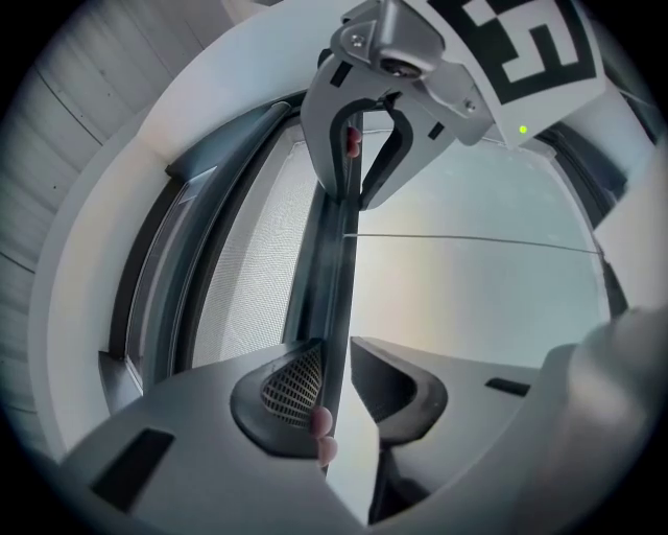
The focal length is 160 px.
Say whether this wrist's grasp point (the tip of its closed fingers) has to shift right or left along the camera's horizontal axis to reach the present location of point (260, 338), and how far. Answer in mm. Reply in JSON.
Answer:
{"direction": "left", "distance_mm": 108}

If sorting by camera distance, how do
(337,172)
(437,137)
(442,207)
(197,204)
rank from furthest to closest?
1. (442,207)
2. (197,204)
3. (337,172)
4. (437,137)

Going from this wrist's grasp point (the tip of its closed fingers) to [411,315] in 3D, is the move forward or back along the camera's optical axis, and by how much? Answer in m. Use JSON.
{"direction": "forward", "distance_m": 0.053}

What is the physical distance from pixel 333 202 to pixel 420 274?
130mm

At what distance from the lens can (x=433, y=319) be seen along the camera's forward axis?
0.155 meters

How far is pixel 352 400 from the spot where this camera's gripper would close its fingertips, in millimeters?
99

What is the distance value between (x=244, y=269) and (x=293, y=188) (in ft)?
0.574

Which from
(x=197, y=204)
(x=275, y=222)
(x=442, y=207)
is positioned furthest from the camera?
(x=275, y=222)

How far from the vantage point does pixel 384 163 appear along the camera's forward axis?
0.110m

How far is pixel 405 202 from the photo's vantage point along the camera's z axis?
213mm

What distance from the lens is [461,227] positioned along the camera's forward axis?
178 millimetres

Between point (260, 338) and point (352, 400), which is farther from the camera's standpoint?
point (260, 338)

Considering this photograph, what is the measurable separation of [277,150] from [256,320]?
0.334m

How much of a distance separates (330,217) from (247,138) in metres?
0.244

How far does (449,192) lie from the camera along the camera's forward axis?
0.201 metres

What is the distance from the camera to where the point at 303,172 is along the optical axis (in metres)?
0.296

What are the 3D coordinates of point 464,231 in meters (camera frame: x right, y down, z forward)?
(0.175, -0.046, 0.175)

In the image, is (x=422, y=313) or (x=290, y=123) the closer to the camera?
(x=422, y=313)

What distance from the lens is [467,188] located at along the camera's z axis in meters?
0.196

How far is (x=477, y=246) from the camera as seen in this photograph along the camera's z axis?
164 mm

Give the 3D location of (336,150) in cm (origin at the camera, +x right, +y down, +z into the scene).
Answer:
(0.1, -8.5, 10.2)

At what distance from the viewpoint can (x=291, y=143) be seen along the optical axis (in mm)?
342

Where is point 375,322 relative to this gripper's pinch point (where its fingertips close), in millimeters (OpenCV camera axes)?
(37, 11, 58)

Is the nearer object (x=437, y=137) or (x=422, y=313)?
(x=437, y=137)

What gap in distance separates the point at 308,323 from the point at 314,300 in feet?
0.055

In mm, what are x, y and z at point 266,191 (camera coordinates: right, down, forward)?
(-134, -145, 280)

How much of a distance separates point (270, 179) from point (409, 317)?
340mm
